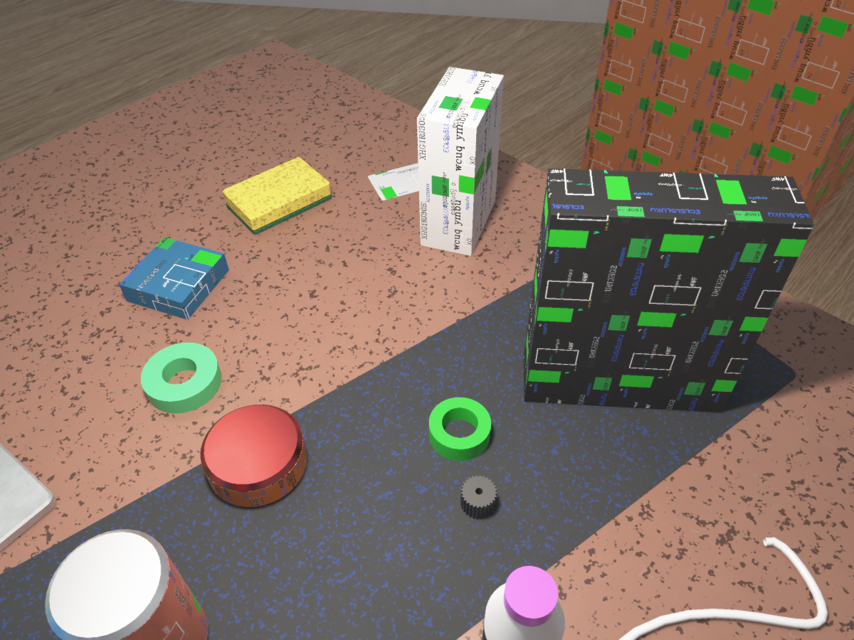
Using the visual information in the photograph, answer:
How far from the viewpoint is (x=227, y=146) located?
0.954 metres

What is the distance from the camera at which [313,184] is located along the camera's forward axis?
85.3 cm

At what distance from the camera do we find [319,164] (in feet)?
3.030

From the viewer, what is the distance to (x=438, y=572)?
0.555 metres

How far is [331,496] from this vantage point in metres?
0.602

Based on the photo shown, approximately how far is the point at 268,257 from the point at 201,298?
3.62 inches

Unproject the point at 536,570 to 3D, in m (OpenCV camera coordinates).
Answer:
(0.064, 0.146, 0.416)

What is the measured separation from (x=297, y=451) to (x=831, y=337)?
53.2 centimetres

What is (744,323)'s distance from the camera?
0.565m

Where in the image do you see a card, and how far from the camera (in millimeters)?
[396, 182], 894 millimeters

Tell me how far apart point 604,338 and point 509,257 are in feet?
0.759

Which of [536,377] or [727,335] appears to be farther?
[536,377]

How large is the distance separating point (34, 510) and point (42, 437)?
0.083 m

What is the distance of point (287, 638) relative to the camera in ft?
1.718

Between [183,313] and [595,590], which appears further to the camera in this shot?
[183,313]

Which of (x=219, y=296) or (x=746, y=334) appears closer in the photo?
(x=746, y=334)

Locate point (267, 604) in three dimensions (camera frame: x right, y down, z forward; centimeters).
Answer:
(-12.0, 21.5, 54.1)

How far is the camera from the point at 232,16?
2731 millimetres
